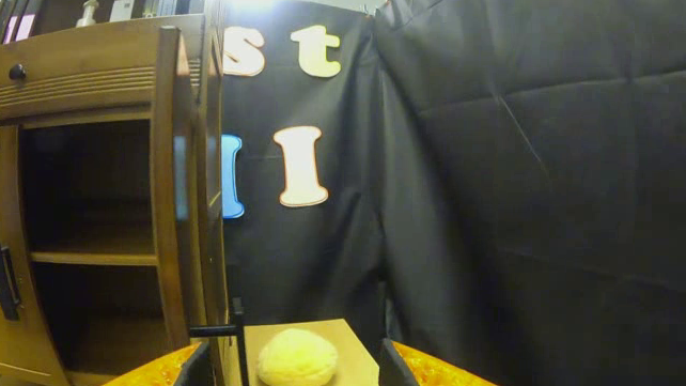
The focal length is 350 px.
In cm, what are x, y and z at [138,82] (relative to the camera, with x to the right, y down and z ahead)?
(-24.8, -16.0, 35.0)

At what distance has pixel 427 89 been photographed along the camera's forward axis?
91.6cm

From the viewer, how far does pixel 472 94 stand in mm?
752

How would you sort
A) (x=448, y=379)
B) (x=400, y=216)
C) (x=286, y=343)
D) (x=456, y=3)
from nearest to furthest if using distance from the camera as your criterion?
(x=448, y=379) < (x=286, y=343) < (x=456, y=3) < (x=400, y=216)

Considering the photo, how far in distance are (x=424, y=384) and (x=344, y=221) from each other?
42.25 inches

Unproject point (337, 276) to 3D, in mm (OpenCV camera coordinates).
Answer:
(-16, 330, 1167)

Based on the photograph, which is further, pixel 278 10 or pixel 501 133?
pixel 278 10

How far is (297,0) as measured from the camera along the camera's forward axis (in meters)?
1.192

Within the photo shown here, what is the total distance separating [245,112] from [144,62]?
0.740 m

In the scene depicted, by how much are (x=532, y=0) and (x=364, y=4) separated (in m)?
0.941

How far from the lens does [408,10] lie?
98.9cm

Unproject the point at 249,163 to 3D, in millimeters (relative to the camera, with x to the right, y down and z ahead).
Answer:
(-301, -112, 1077)

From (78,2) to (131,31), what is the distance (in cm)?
54.2

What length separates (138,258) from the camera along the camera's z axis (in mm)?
388

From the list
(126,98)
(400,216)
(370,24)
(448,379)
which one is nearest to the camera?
(448,379)

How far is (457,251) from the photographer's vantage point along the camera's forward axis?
33.94 inches

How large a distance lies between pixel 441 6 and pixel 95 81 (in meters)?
0.897

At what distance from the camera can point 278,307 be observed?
110.8 cm

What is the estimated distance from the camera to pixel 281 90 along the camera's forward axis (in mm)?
1130

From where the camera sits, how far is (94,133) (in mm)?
612

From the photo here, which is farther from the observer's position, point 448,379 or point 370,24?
point 370,24

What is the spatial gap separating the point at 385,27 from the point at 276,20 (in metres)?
0.414

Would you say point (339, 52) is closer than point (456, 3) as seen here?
No
